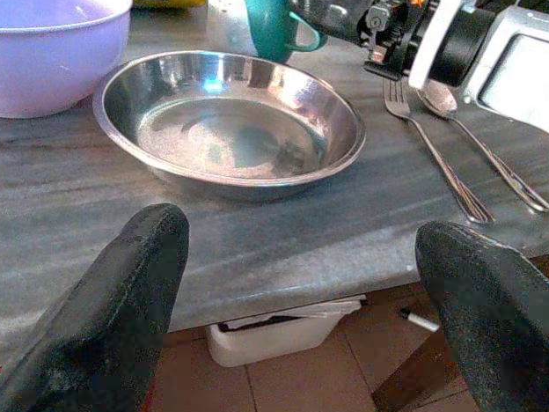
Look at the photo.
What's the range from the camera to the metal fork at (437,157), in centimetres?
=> about 26.0 cm
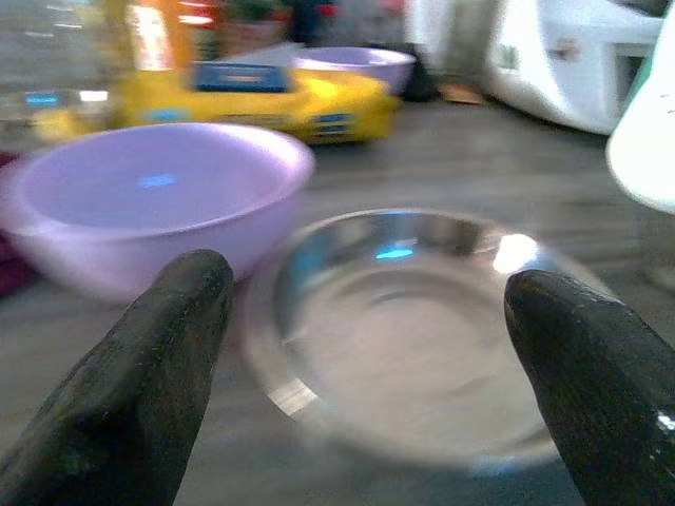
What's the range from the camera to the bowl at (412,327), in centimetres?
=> about 20.8 cm
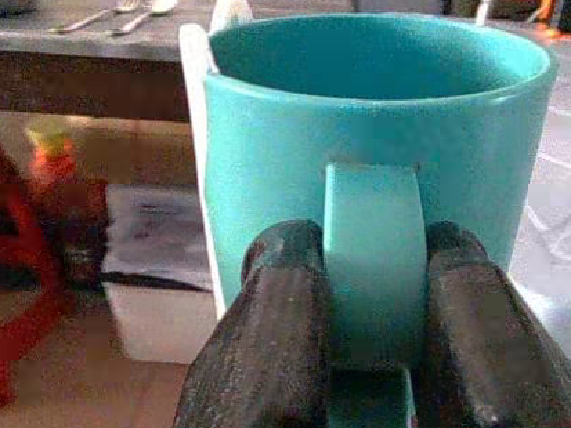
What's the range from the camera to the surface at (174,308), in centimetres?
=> about 105.9 cm
